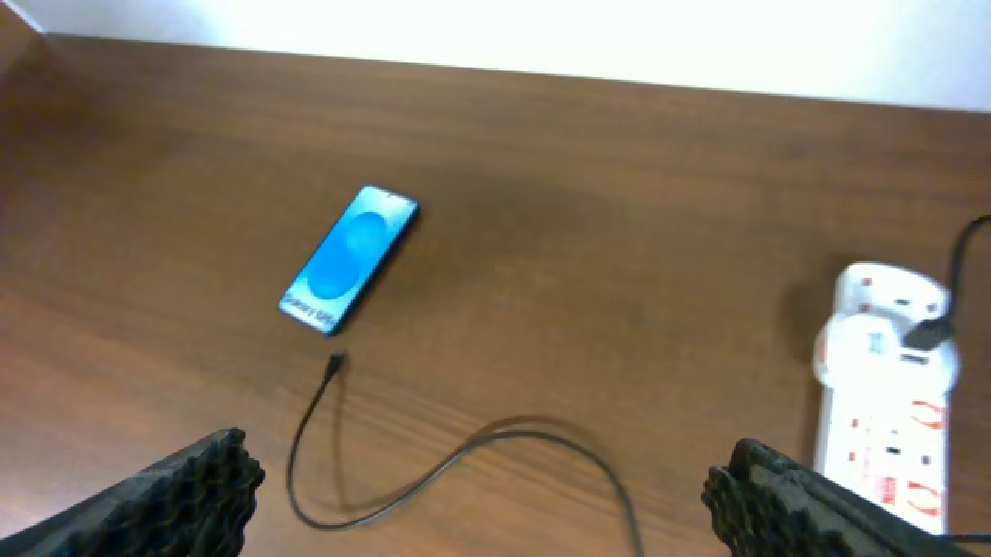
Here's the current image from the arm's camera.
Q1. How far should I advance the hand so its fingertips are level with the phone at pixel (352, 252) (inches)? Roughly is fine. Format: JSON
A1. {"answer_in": 15}

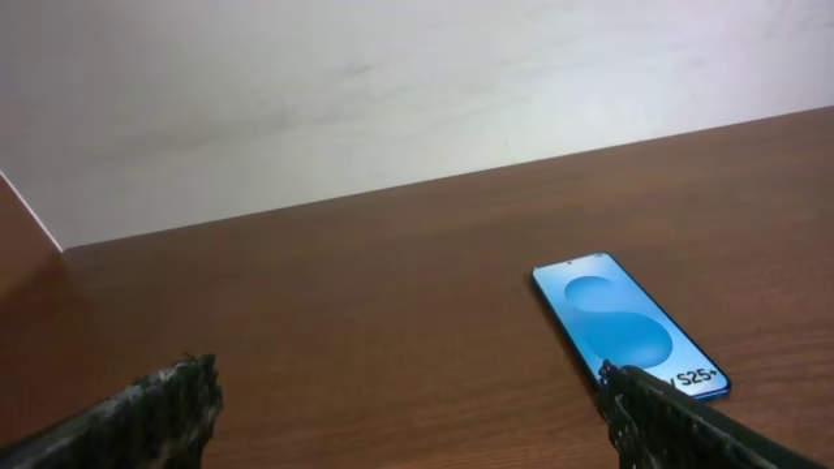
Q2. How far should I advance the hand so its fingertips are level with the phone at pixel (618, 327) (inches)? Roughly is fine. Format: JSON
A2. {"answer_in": 7}

